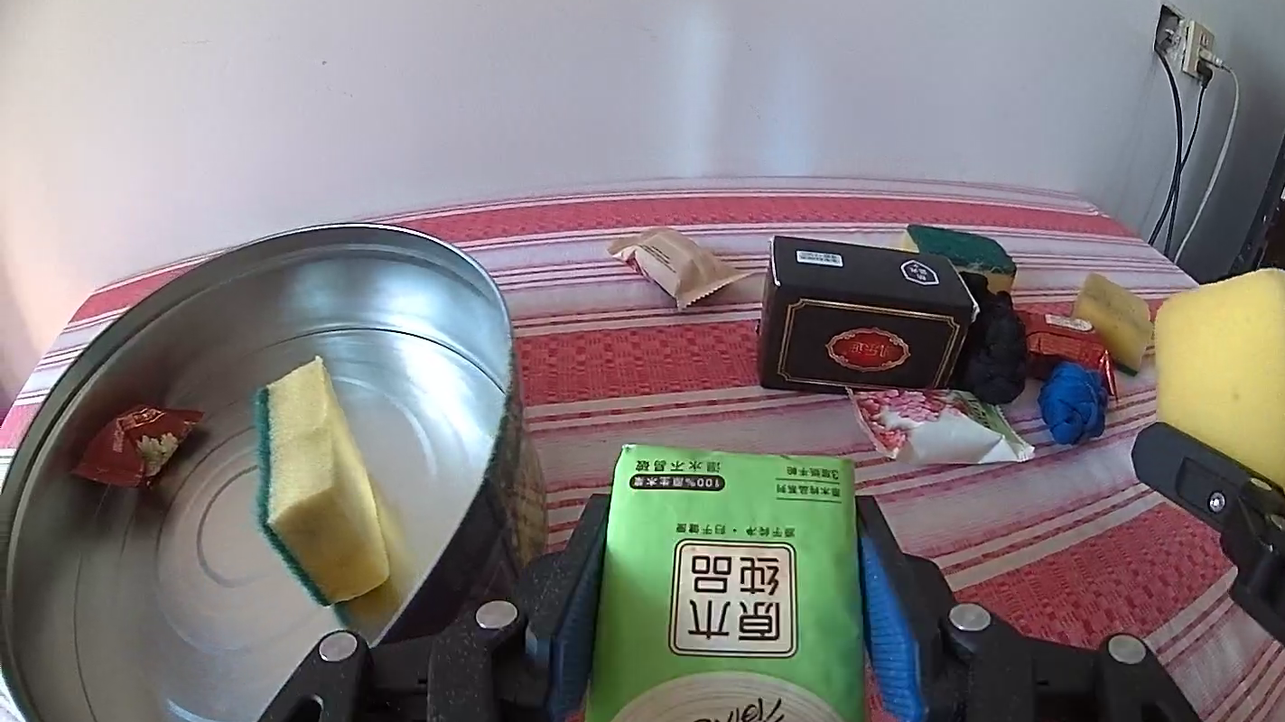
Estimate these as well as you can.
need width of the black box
Around 6.5 cm
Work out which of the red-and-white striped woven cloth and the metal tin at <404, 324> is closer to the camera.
The red-and-white striped woven cloth
